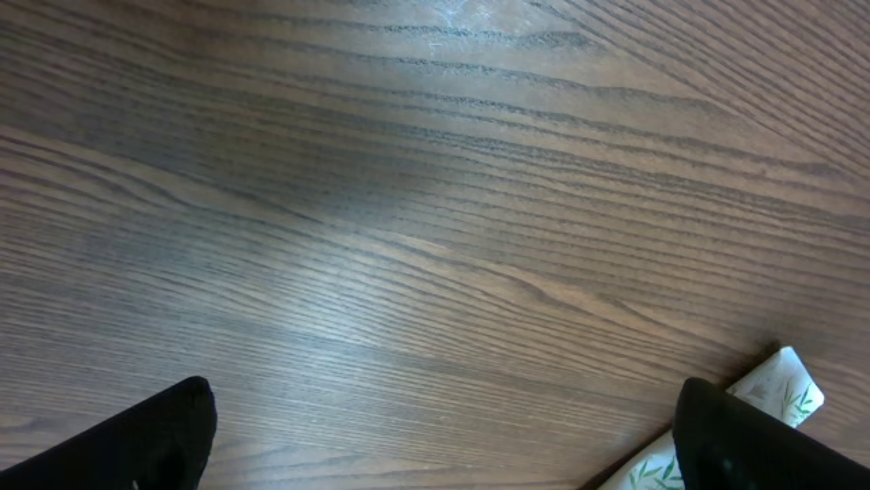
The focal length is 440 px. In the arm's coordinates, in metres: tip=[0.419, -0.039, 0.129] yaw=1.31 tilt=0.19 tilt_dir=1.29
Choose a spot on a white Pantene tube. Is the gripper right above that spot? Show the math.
White Pantene tube: pixel (778, 388)
Spot straight below the gripper: (381, 192)
Error right in the picture ≈ 0.274 m
Error up in the picture ≈ -0.157 m
Picture right, in the arm's axes = (cos(yaw), sin(yaw)) = (cos(1.31), sin(1.31)) = (0.258, 0.966)
Picture up, in the arm's axes = (-sin(yaw), cos(yaw)) = (-0.966, 0.258)
Move = error right × picture right + error up × picture up = 0.274 × (0.258, 0.966) + (-0.157) × (-0.966, 0.258) = (0.222, 0.224) m
Target = tip + move = (0.419, -0.039) + (0.222, 0.224) = (0.641, 0.185) m
Distance to move = √(0.222² + 0.224²) = 0.315 m
Lined up (within 0.02 m)? 0.315 ≥ 0.02, so no
